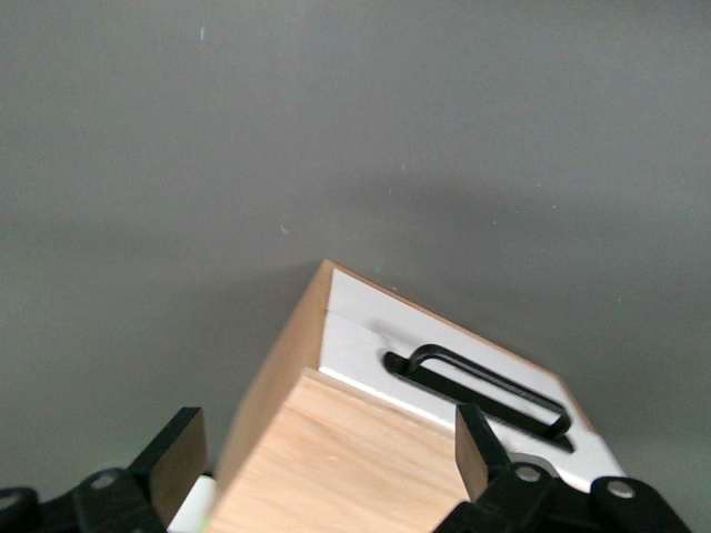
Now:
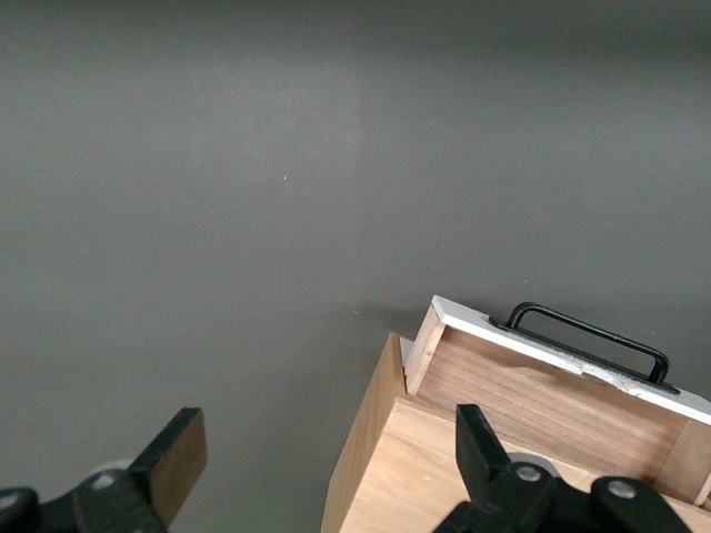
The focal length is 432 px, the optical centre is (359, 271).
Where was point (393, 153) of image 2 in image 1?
[357, 23]
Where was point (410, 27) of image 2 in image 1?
out of view
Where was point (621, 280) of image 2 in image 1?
[604, 237]
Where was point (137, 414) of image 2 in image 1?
[8, 316]
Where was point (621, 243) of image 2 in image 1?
[617, 194]
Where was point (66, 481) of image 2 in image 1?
out of view
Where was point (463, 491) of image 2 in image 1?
[373, 474]
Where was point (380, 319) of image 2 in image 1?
[314, 243]
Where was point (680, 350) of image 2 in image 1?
[641, 320]
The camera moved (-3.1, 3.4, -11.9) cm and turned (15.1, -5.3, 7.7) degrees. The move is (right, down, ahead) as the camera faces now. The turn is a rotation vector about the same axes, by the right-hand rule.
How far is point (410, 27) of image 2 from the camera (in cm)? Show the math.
Match in image 1: out of view, so can't triangulate
Depth ≈ 52.5 cm
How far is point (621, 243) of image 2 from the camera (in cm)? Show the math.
Match in image 1: (617, 194)
Lens distortion: small
With the camera's turn undone = (617, 194) rotated by (-15.1, 5.3, -7.7) degrees = (662, 269)
Parallax in x = 662 - 621 = 41 px
Pixels from centre = 662 - 359 = 303 px
Depth = (focal length · move right - pixels from centre · move ahead) / parallax = (432 · (-3.1) - 303 · (-11.9)) / 41 = (-1339.2 - (-3605.7)) / 41 = 2266.5 / 41 = 55.3 cm
